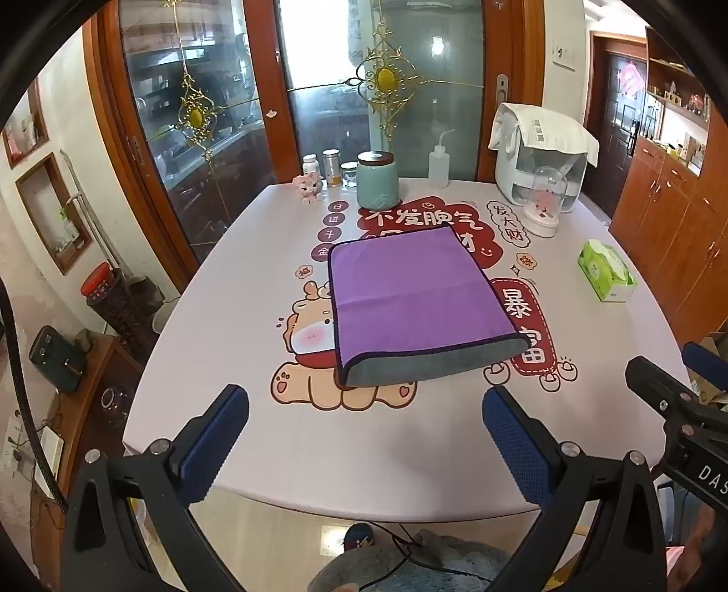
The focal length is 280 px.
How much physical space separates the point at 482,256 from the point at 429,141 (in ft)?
1.584

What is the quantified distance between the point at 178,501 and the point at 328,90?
3.059 feet

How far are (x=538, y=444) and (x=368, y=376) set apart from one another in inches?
12.27

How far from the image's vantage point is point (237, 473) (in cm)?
29.7

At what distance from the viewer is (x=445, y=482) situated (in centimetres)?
28.0

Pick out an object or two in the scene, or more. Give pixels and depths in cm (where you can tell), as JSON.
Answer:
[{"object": "teal jar", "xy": [377, 180], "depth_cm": 61.5}, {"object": "table", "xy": [591, 432]}, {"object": "purple towel", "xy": [414, 296], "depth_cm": 47.5}, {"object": "squeeze bottle", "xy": [439, 166], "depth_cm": 71.5}, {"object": "white appliance", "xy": [541, 155], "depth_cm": 55.8}, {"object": "glass dome", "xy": [543, 205]}]

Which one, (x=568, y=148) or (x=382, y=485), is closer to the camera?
(x=382, y=485)

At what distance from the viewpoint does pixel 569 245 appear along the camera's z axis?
562mm

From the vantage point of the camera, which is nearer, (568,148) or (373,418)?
(373,418)

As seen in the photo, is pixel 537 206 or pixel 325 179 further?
pixel 325 179

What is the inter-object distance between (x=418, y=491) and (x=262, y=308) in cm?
39.3

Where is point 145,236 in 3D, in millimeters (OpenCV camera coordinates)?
(-1078, -359, 1048)

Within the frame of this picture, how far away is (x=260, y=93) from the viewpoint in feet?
2.066

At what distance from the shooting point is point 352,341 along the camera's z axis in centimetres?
42.3

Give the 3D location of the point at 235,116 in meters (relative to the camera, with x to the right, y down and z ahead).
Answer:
(-0.444, -0.673, 0.734)

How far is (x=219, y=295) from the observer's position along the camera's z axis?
523 mm

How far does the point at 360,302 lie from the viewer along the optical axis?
47.5 centimetres

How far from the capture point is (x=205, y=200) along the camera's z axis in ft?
3.312
